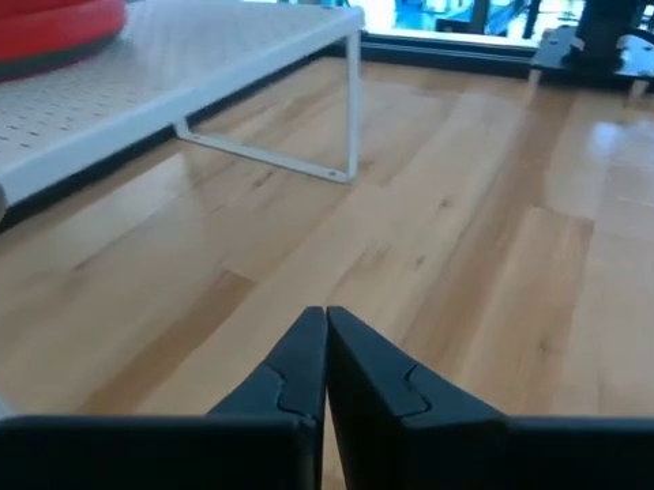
Operator: From the camera, how far is the spot at <593, 364>, in centimeters?
Robot: Approximately 24.2 centimetres.
Operator: From the camera, how far is the spot at <507, 202>, in centimeters?
Robot: Approximately 36.4 centimetres.
Operator: From the camera, how far is the spot at <639, 215>, in centimeters?
Robot: Approximately 34.5 centimetres.
Operator: From the camera, how far is the spot at <83, 116>, in centimeters?
Robot: Approximately 17.6 centimetres.
Operator: From the camera, how far is the spot at <583, 115>, in centimeters?
Robot: Approximately 49.0 centimetres.
Operator: From the camera, how far is the spot at <162, 89>, in centimeters?
Robot: Approximately 19.8 centimetres.
Operator: How far back from the lens is the spot at <357, 208>, in centimeters?
Robot: The spot at <357, 208> sits about 36.0 centimetres away.
Operator: I need the actual distance from the spot at <357, 208> to the spot at <162, 89>, not the on-screen one. Give it in centimeters.
Robot: I'd say 19.5 centimetres.
